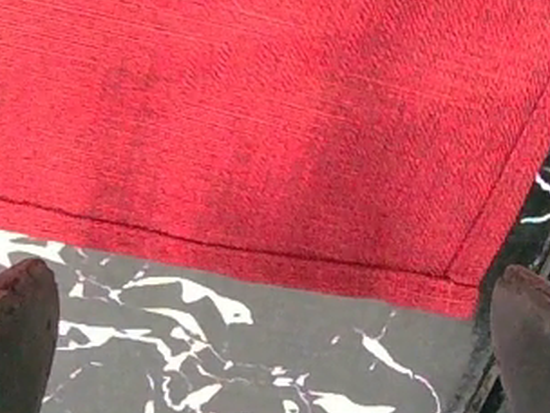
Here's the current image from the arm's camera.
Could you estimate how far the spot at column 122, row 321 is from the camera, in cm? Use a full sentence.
The distance from the camera to the spot at column 122, row 321 is 22.3 centimetres.
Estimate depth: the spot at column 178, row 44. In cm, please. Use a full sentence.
The spot at column 178, row 44 has a depth from the camera of 18.3 centimetres.
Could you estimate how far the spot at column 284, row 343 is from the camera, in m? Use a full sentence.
Measured from the camera, the spot at column 284, row 343 is 0.225 metres away.
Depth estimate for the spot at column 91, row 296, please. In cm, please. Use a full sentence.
From the viewpoint of this photo, the spot at column 91, row 296 is 21.9 centimetres away.
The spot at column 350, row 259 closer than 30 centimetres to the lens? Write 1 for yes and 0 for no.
1
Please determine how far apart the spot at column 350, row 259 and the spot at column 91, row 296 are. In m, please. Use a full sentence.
A string stretched from the spot at column 350, row 259 to the spot at column 91, row 296 would measure 0.072 metres.
